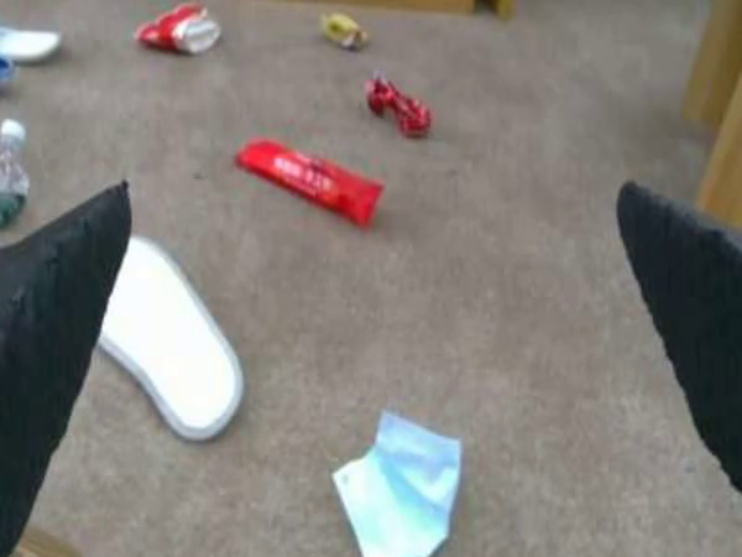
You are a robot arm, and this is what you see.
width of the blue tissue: 4.2 inches
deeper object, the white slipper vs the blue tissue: the white slipper
